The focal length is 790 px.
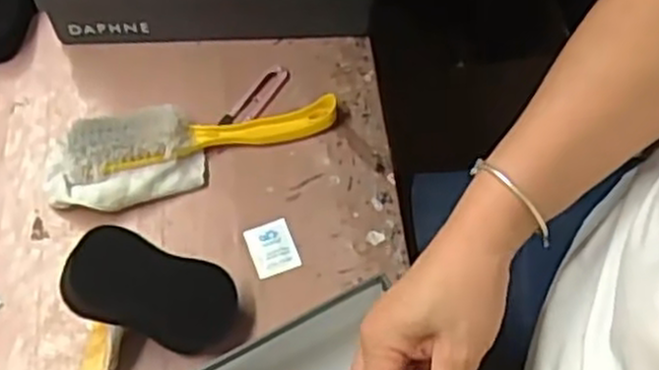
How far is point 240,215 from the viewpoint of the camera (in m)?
0.667

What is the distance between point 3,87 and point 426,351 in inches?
19.49

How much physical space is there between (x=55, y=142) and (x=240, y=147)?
0.526ft

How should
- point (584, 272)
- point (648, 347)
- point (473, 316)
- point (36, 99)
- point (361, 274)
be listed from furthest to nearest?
point (36, 99) > point (361, 274) > point (584, 272) > point (473, 316) > point (648, 347)

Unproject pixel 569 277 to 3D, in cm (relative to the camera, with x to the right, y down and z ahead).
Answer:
(14.1, 5.4, 46.0)

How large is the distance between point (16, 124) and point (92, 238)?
7.94 inches

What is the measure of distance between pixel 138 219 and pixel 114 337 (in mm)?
109

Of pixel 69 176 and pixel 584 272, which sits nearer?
pixel 584 272

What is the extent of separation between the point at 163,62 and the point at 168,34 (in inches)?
1.45

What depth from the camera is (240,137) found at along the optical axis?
691mm

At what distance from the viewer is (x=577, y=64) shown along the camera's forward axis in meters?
0.415

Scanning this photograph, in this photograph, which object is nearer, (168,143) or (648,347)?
(648,347)

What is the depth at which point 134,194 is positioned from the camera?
659mm

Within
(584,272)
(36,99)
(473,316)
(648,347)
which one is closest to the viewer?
(648,347)

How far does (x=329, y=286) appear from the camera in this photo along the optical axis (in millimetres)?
644

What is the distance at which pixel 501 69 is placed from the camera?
1113 millimetres

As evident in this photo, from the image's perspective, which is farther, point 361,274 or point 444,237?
point 361,274

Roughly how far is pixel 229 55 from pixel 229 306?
26.8cm

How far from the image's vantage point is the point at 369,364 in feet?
1.390

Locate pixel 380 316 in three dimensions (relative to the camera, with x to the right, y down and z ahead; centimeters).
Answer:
(2.8, 7.1, 42.5)

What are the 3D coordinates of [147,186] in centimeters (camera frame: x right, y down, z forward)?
(-15.3, 0.1, 66.3)

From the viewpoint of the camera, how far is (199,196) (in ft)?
2.208

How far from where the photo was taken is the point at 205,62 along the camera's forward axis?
76.8 centimetres
